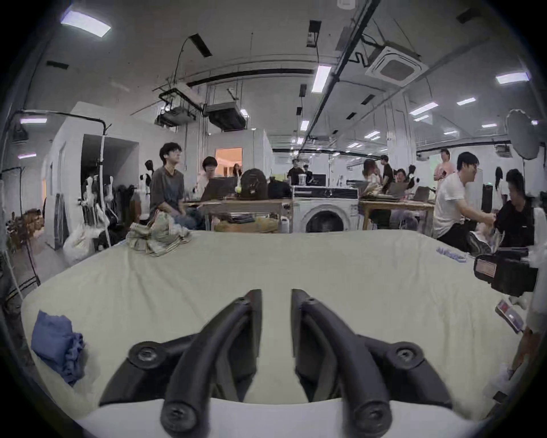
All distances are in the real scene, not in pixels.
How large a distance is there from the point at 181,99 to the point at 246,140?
2.915 meters

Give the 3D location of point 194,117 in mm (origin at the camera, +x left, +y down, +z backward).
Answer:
(2913, -3741, -4715)

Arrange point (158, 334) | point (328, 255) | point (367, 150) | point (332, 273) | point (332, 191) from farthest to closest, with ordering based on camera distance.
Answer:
point (367, 150)
point (332, 191)
point (328, 255)
point (332, 273)
point (158, 334)

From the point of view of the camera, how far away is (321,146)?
24.621 feet

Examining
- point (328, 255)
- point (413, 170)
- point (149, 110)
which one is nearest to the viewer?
point (328, 255)

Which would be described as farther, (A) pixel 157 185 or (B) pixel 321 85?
(B) pixel 321 85

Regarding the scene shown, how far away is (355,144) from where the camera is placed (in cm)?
720.3

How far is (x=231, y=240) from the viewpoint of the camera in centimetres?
84.5

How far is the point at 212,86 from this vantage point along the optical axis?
4569 millimetres

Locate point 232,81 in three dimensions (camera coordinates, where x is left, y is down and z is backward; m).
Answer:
(1.553, -5.199, -4.543)

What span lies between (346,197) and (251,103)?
22.339ft

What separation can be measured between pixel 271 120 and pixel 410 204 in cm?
737.2

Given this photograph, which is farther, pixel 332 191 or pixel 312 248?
pixel 332 191

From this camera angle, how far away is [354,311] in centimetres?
31.2

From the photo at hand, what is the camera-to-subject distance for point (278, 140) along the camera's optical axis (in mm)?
7362

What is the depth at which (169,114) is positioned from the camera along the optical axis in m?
3.850

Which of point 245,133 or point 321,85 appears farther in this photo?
point 245,133

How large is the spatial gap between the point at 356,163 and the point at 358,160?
0.284m

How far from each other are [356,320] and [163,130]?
20.994ft

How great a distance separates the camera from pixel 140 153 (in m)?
3.352

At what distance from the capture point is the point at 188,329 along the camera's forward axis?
10.10 inches

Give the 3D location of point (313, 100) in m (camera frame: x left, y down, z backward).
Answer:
(-1.786, -5.322, -5.855)

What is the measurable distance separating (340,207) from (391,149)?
20.500 ft
